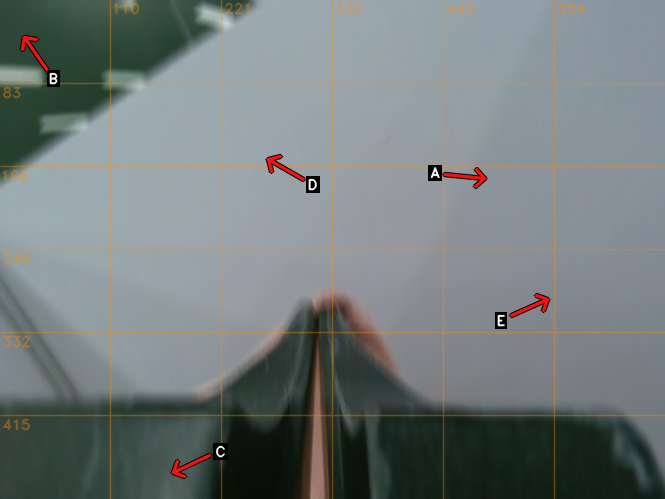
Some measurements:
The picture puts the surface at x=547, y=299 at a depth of 623mm.
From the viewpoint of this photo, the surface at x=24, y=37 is 2030mm away.
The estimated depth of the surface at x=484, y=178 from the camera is 588mm.
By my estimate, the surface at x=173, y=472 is 30mm from the camera.
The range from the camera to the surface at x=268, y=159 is 652mm.
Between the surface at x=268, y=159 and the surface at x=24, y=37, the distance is 2056mm.
